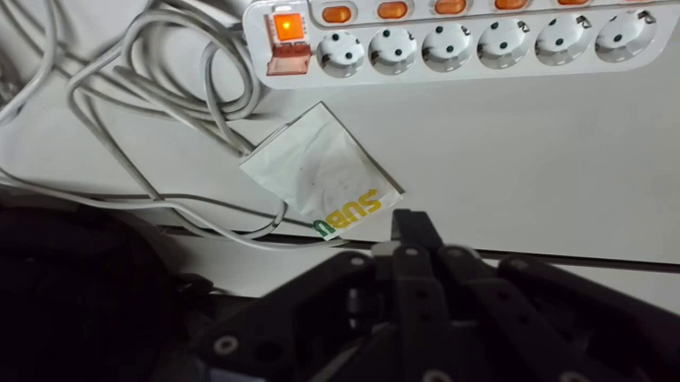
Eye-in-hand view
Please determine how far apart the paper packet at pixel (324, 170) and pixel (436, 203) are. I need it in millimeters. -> 142 millimeters
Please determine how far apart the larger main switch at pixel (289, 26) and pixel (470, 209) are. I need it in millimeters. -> 296 millimeters
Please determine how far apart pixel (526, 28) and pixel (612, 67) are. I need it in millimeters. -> 75 millimeters
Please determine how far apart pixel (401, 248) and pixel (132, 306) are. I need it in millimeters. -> 519 millimeters
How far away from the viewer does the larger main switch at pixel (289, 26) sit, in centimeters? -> 30.7 centimeters
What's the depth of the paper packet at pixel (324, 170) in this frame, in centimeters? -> 43.8 centimeters
